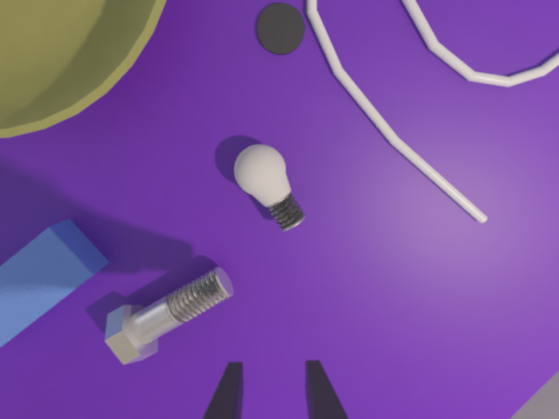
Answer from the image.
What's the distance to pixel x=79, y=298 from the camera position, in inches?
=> ~7.4 inches
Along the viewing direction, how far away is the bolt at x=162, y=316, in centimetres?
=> ~16.8 centimetres
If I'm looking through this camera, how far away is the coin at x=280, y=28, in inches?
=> ~6.3 inches
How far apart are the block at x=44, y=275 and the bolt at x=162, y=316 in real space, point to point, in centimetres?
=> ~5.6 centimetres
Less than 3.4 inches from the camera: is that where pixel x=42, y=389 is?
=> no
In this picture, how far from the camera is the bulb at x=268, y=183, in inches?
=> ~6.1 inches
